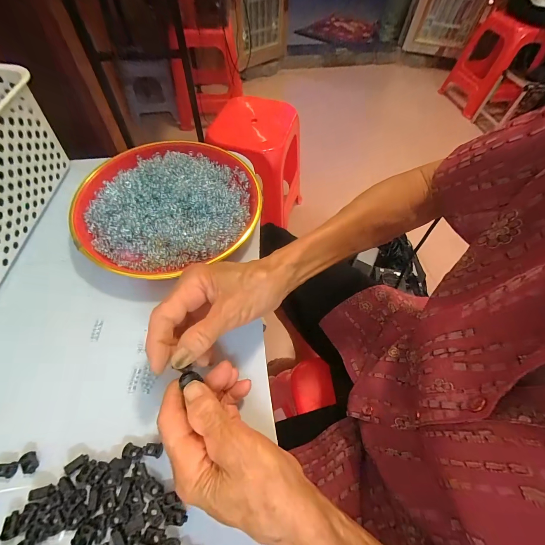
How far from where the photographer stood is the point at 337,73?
6.971ft

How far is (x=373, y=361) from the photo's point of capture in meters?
0.36

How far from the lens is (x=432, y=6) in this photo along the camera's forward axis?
5.658 feet

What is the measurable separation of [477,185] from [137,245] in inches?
13.97

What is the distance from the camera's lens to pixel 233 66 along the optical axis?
1.91 m

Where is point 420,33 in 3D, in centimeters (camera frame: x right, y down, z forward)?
(101.9, -164.2, 188.1)

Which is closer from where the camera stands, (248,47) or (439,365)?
(439,365)

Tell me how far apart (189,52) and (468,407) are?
2161mm

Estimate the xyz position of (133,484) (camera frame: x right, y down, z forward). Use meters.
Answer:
(-0.106, 0.162, 0.209)

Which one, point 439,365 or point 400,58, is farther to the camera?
point 400,58

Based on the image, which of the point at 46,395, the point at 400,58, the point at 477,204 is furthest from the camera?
the point at 400,58

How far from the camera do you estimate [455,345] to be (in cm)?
22.0

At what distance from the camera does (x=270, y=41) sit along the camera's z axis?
2.05 metres

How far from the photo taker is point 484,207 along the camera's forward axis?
0.827 feet

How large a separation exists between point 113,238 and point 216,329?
19.6 centimetres

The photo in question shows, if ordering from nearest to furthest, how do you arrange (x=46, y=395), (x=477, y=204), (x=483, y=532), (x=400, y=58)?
1. (x=483, y=532)
2. (x=477, y=204)
3. (x=46, y=395)
4. (x=400, y=58)

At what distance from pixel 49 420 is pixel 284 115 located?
1023mm

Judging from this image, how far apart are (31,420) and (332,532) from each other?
302 mm

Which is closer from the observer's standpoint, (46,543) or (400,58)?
(46,543)

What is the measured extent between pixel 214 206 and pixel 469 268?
277 millimetres

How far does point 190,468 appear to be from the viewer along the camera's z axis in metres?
0.17

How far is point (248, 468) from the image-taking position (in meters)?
0.17

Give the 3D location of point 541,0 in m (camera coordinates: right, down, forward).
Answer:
(1.279, -1.293, 1.303)
